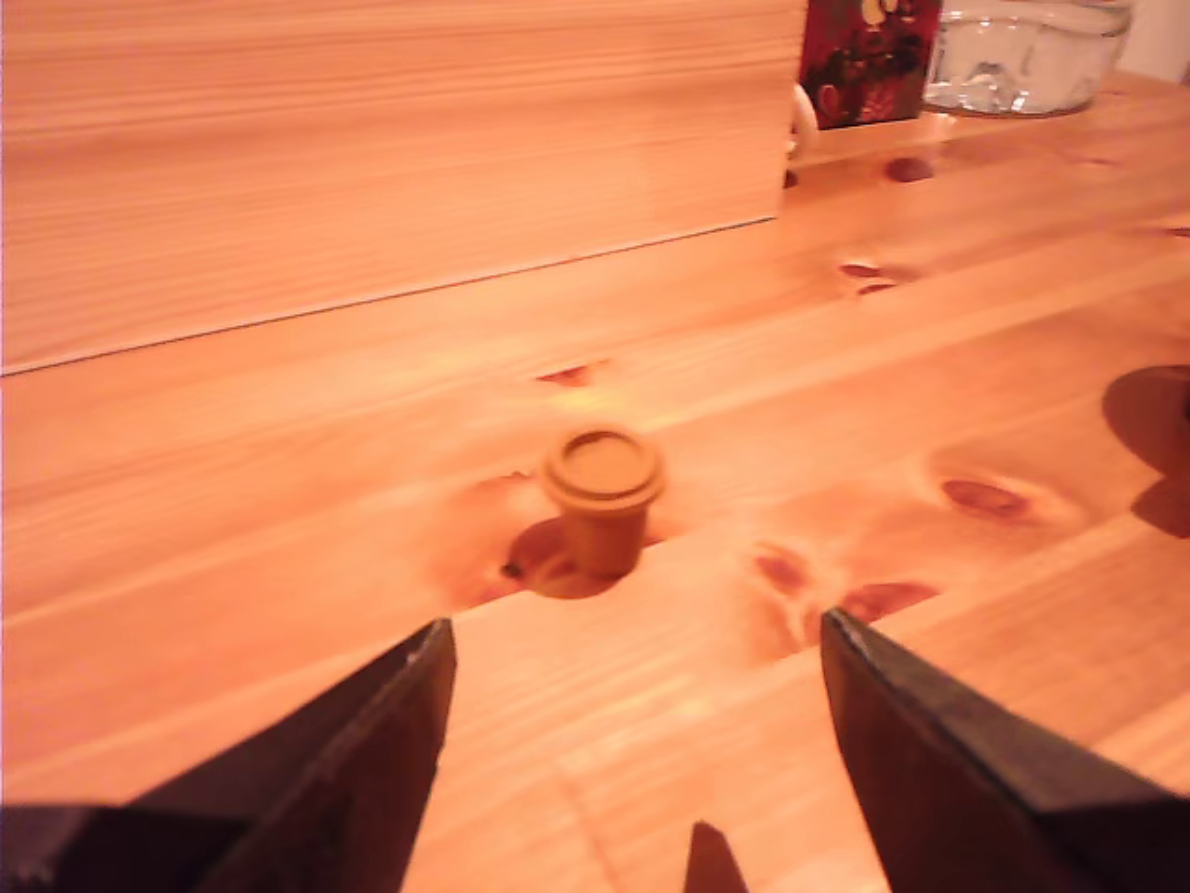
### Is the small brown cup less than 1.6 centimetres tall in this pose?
No.

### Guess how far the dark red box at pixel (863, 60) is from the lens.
Depth: 48.3 centimetres.

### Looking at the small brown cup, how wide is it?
Close to 2.5 centimetres.

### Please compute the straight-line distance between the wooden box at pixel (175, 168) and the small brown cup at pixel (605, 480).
That's roughly 18.3 centimetres.

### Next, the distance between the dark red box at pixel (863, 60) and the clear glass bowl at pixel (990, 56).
About 9.0 centimetres, straight-line.

